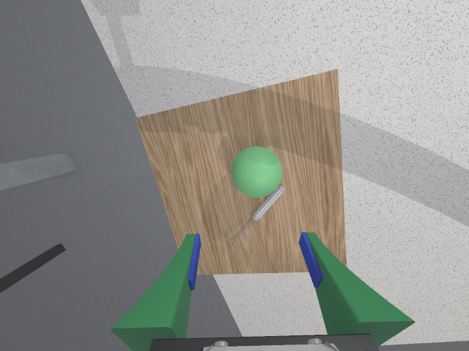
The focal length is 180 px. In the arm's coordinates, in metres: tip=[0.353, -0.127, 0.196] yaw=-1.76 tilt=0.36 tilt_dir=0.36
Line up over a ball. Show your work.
Ball: at (256, 171)
Where the gripper would land: (258, 182)
Offset right in the picture ≈ -0.002 m
Offset up in the picture ≈ 0.013 m
Picture right, in the arm's axes = (cos(yaw), sin(yaw)) = (cos(-1.76), sin(-1.76)) = (-0.188, -0.982)
Picture up, in the arm's axes = (-sin(yaw), cos(yaw)) = (0.982, -0.188)
Move = offset right · picture right + offset up · picture up = -0.002 · (-0.188, -0.982) + 0.013 · (0.982, -0.188) = (0.013, 0.000) m
Target = tip + move = (0.353, -0.127) + (0.013, 0.000) = (0.366, -0.127) m
Length of the move = √(0.013² + 0.000²) = 0.013 m
Lined up already (within 0.02 m)? 0.013 < 0.02, so yes
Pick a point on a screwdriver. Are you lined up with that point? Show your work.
Screwdriver: at (264, 207)
Where the gripper would land: (258, 182)
Offset right in the picture ≈ 0.010 m
Offset up in the picture ≈ -0.066 m
Picture right, in the arm's axes = (cos(yaw), sin(yaw)) = (cos(-1.76), sin(-1.76)) = (-0.188, -0.982)
Picture up, in the arm's axes = (-sin(yaw), cos(yaw)) = (0.982, -0.188)
Move = offset right · picture right + offset up · picture up = 0.010 · (-0.188, -0.982) + (-0.066) · (0.982, -0.188) = (-0.067, 0.003) m
Target = tip + move = (0.353, -0.127) + (-0.067, 0.003) = (0.286, -0.124) m
Length of the move = √((-0.067)² + 0.003²) = 0.067 m
Lined up (within 0.02 m)? 0.067 ≥ 0.02, so no
